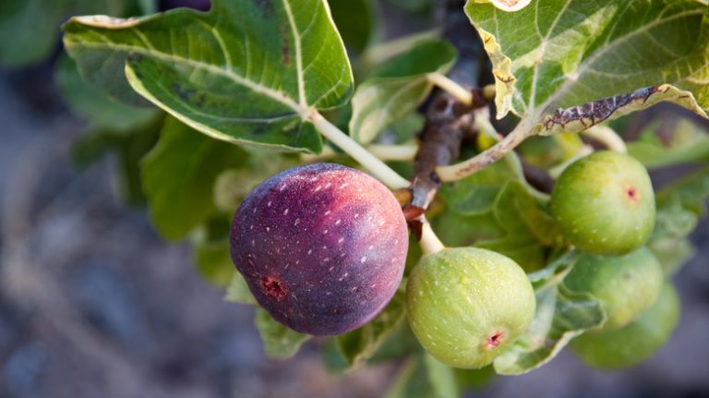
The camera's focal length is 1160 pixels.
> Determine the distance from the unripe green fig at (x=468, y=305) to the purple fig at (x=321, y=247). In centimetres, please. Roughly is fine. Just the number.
4
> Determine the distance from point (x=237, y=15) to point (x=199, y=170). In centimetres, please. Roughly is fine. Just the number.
10
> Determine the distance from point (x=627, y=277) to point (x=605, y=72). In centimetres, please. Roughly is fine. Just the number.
7
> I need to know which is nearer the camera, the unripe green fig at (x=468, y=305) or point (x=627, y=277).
unripe green fig at (x=468, y=305)
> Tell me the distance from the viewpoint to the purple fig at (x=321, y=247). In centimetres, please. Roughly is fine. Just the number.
30
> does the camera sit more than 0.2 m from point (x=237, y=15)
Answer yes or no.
Yes
